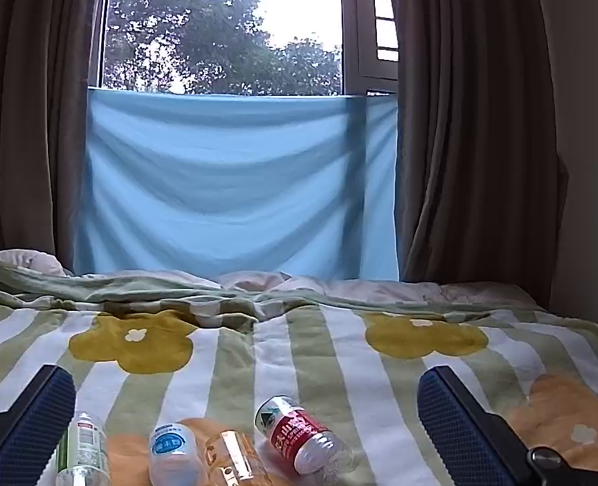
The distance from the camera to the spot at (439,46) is 1109 mm.
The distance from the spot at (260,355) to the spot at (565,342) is 591 mm.
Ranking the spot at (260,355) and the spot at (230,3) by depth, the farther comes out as the spot at (230,3).
